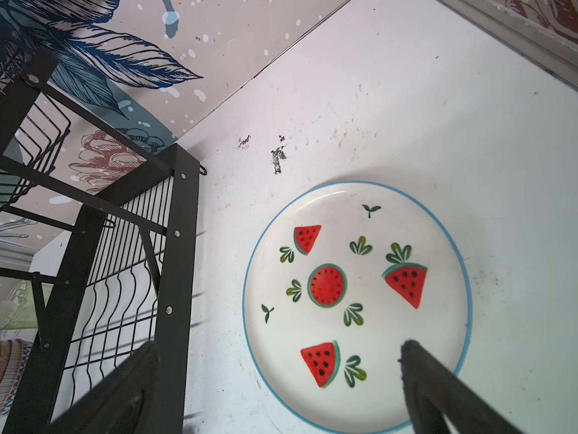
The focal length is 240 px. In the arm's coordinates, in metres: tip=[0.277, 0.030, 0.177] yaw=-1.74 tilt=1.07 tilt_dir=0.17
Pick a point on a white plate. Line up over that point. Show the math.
White plate: pixel (366, 407)
Where the gripper would land: (367, 354)
Gap right in the picture ≈ -0.005 m
Gap up in the picture ≈ -0.033 m
Picture right, in the arm's axes = (cos(yaw), sin(yaw)) = (cos(-1.74), sin(-1.74)) = (-0.168, -0.986)
Picture up, in the arm's axes = (-sin(yaw), cos(yaw)) = (0.986, -0.168)
Move = gap right · picture right + gap up · picture up = -0.005 · (-0.168, -0.986) + (-0.033) · (0.986, -0.168) = (-0.032, 0.010) m
New position = tip + move = (0.277, 0.030) + (-0.032, 0.010) = (0.245, 0.040) m
Distance to move = √((-0.032)² + 0.010²) = 0.034 m
Lined up already (within 0.02 m)? 0.034 ≥ 0.02, so no
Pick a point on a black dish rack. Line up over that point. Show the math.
Black dish rack: pixel (126, 272)
Where the gripper would land: (367, 354)
Gap right in the picture ≈ -0.387 m
Gap up in the picture ≈ 0.123 m
Picture right, in the arm's axes = (cos(yaw), sin(yaw)) = (cos(-1.74), sin(-1.74)) = (-0.168, -0.986)
Picture up, in the arm's axes = (-sin(yaw), cos(yaw)) = (0.986, -0.168)
Move = gap right · picture right + gap up · picture up = -0.387 · (-0.168, -0.986) + 0.123 · (0.986, -0.168) = (0.186, 0.361) m
New position = tip + move = (0.277, 0.030) + (0.186, 0.361) = (0.463, 0.391) m
Distance to move = √(0.186² + 0.361²) = 0.406 m
Lined up already (within 0.02 m)? 0.406 ≥ 0.02, so no
